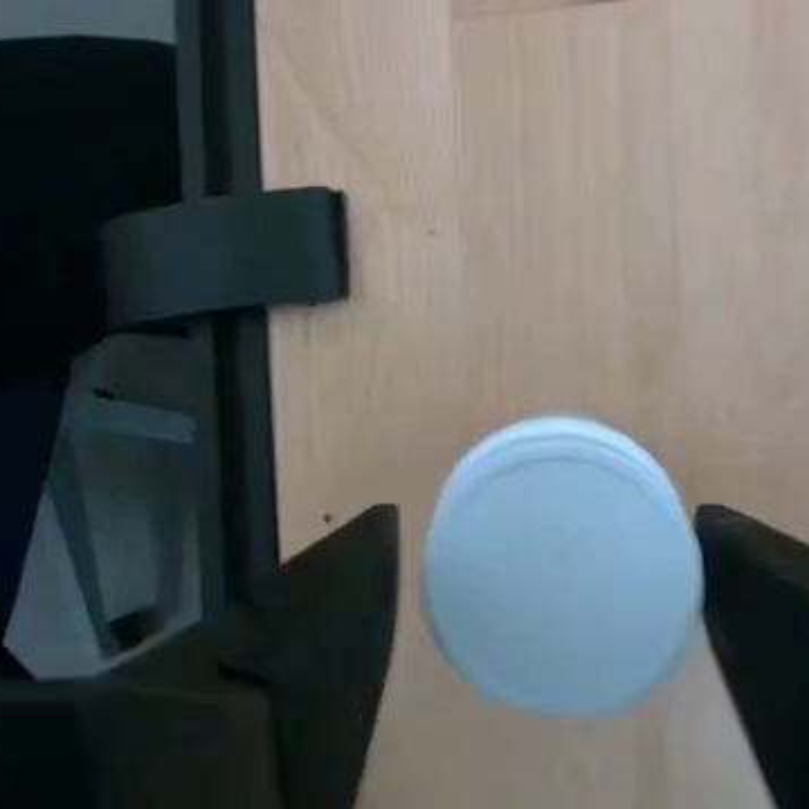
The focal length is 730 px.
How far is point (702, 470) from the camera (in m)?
0.169
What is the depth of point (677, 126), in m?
0.164
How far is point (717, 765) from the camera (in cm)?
17.3
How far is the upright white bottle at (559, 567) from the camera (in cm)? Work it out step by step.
True size ≈ 3.3 cm
Endpoints: (425, 567), (700, 567)
Size in pixels = 700 − 425 = 275 px
Distance from the camera = focal length × true size ÷ size in pixels = 730 × 3.3 ÷ 275 = 8.8 cm
